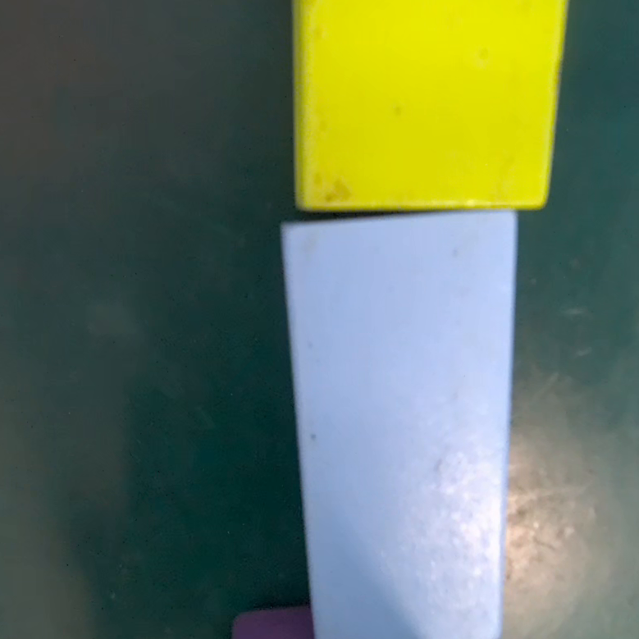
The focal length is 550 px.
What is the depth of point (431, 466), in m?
0.075
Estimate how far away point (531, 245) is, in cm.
8.2
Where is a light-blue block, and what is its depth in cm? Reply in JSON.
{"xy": [400, 287], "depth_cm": 6.8}
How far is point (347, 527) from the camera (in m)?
0.076
